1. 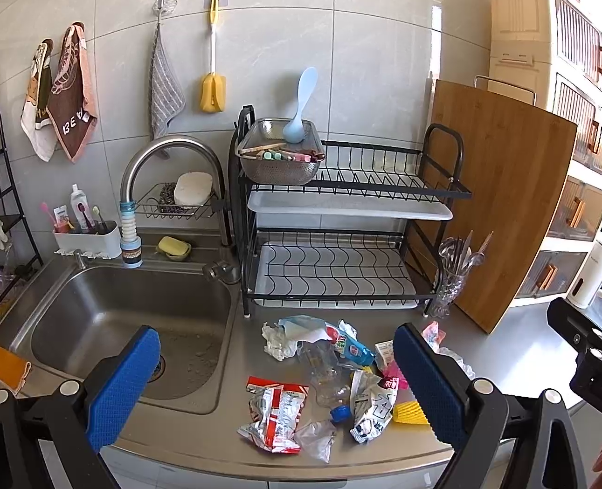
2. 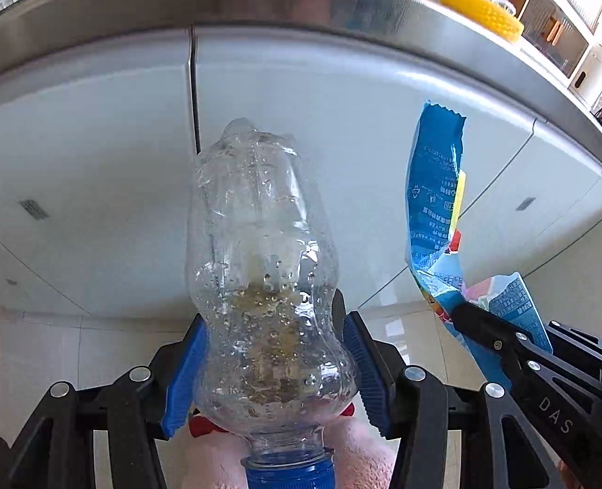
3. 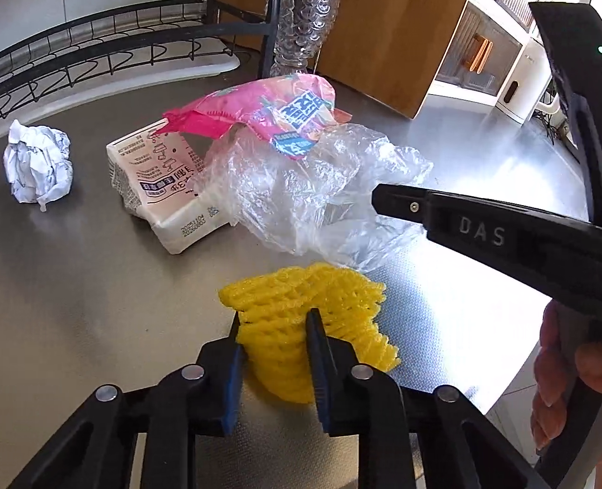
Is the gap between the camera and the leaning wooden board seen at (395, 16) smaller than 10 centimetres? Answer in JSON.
{"value": false}
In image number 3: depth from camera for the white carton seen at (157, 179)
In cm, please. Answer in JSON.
{"value_cm": 14.1}
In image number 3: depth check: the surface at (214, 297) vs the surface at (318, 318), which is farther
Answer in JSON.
{"value": "surface at (214, 297)"}
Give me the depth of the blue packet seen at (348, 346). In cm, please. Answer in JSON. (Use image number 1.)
{"value_cm": 46.5}
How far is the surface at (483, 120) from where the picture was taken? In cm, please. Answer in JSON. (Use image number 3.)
{"value_cm": 42.3}
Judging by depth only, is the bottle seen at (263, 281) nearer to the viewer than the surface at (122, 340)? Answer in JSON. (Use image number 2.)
{"value": true}
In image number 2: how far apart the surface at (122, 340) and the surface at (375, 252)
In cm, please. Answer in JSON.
{"value_cm": 69.9}
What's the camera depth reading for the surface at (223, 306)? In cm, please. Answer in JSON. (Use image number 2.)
{"value_cm": 9.1}
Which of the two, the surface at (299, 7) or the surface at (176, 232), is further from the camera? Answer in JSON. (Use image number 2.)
{"value": "surface at (176, 232)"}
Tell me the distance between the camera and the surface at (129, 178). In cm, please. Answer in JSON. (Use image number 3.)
{"value_cm": 13.2}
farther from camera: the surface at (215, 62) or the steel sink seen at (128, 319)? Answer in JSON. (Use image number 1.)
{"value": "steel sink seen at (128, 319)"}
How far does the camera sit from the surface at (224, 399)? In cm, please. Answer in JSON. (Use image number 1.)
{"value_cm": 41.8}
